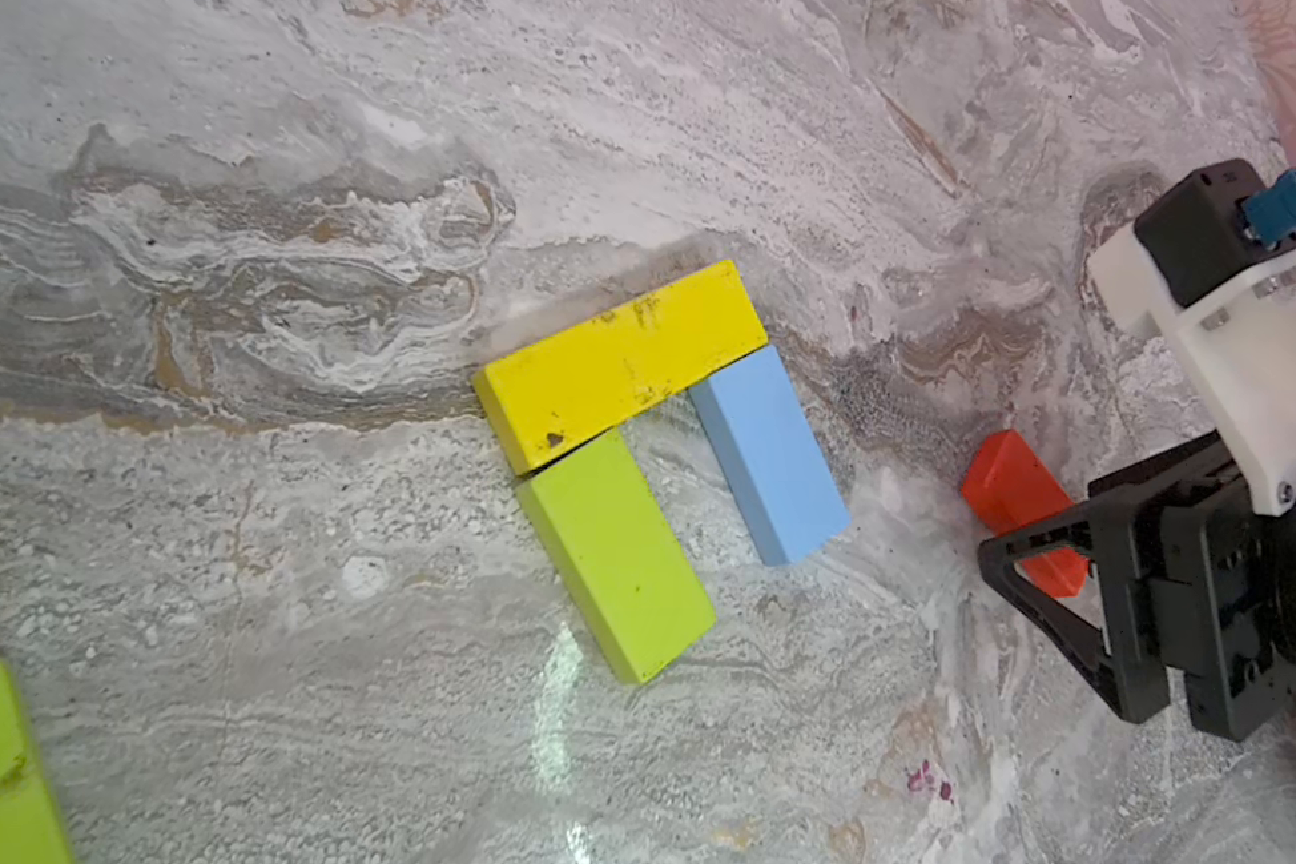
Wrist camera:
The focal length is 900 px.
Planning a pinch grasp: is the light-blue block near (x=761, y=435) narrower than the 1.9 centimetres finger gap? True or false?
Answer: False
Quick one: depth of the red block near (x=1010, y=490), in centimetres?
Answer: Around 33.8 centimetres
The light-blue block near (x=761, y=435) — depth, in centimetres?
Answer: Around 27.9 centimetres
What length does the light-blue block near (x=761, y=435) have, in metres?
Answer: Around 0.060 metres
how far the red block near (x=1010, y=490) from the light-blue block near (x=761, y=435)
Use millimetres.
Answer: Around 113 millimetres
